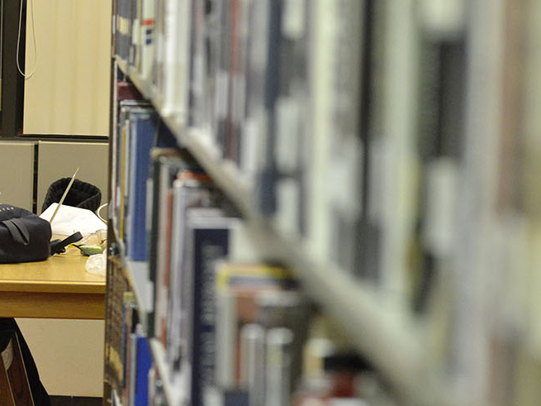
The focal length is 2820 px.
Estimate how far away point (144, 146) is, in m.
6.925
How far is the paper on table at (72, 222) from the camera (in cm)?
864.2
